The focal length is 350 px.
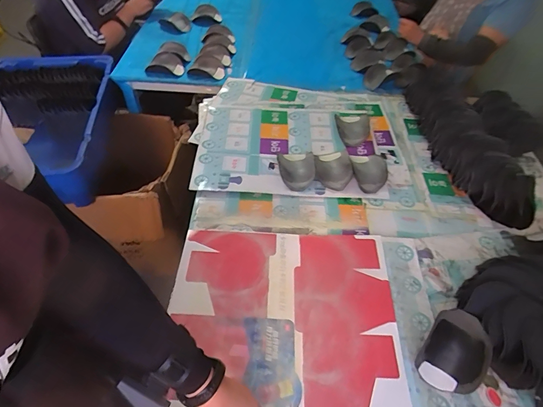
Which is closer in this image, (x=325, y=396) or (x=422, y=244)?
(x=325, y=396)

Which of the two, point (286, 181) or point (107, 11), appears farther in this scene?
point (107, 11)

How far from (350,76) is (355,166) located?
0.70 m

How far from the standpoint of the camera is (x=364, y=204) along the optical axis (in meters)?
0.95

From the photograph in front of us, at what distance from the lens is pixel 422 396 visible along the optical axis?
25.16 inches

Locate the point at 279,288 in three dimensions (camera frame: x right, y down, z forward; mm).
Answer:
(17, 185, 760)

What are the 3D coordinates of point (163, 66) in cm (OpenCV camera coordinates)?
(-41.9, -53.1, 135.3)

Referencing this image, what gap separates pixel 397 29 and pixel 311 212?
142.7 centimetres

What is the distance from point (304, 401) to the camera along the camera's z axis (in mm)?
621

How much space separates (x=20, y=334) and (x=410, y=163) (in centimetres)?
104.8

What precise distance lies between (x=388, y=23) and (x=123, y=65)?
53.73 inches

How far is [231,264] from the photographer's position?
796 millimetres

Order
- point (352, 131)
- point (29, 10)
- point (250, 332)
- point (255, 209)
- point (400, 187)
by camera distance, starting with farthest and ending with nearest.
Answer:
point (29, 10), point (352, 131), point (400, 187), point (255, 209), point (250, 332)

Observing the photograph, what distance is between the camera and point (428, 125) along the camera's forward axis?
1.19m

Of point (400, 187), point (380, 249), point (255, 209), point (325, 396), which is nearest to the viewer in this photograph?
point (325, 396)

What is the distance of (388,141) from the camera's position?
3.713 feet

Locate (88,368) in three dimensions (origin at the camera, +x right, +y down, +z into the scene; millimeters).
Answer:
(-216, 195, 413)

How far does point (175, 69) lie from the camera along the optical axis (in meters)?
1.40

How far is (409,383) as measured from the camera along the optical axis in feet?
2.14

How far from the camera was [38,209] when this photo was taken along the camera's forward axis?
280mm

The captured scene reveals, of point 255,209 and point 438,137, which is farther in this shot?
point 438,137

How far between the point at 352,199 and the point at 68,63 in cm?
130.2

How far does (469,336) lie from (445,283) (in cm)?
17.4
